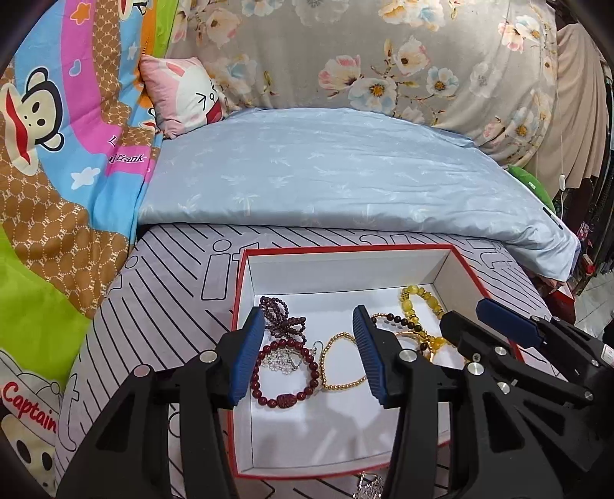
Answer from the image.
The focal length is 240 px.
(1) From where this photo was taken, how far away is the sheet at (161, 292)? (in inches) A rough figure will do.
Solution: roughly 9 inches
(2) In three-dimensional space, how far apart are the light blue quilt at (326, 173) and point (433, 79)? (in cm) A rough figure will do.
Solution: roughly 87 centimetres
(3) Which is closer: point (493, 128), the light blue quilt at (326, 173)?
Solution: the light blue quilt at (326, 173)
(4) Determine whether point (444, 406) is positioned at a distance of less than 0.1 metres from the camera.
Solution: no
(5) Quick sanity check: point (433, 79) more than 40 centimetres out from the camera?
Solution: yes
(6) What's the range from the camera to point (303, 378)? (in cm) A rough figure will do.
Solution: roughly 18 centimetres
